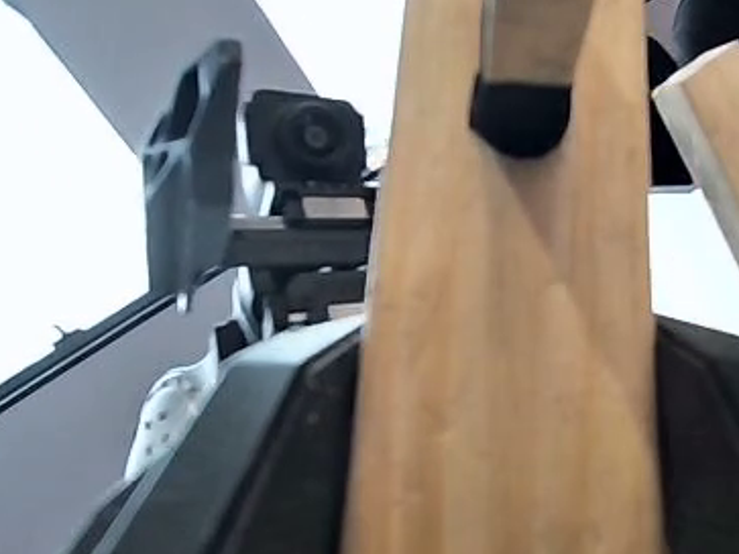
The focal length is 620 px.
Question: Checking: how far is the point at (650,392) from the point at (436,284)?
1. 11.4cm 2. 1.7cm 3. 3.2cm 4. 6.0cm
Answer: 3

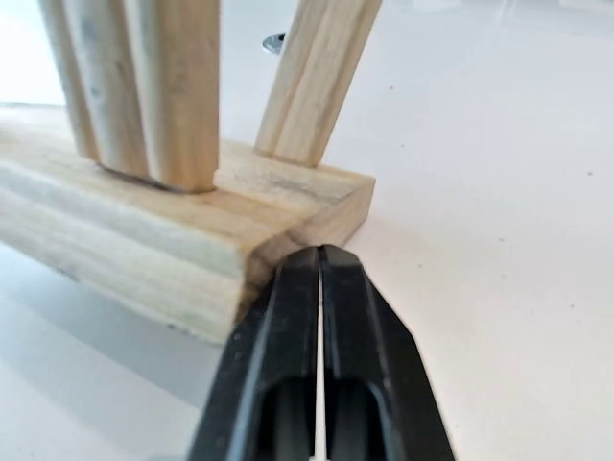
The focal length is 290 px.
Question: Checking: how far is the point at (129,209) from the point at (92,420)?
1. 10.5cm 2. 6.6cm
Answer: 1

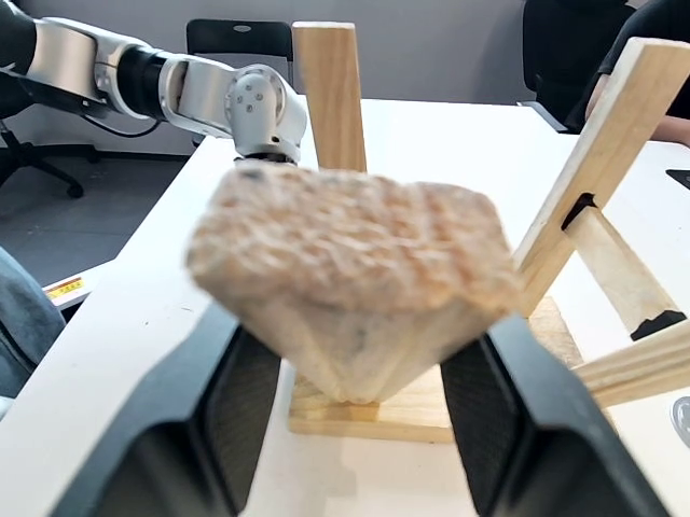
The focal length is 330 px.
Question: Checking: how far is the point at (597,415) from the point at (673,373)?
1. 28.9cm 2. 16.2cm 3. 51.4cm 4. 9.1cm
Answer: 4

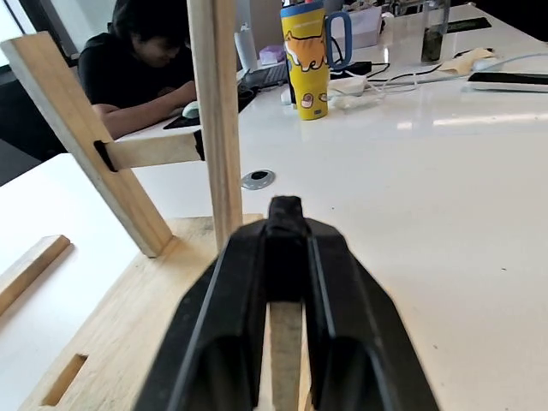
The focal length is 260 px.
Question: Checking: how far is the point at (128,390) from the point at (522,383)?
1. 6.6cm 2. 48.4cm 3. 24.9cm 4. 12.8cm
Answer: 3

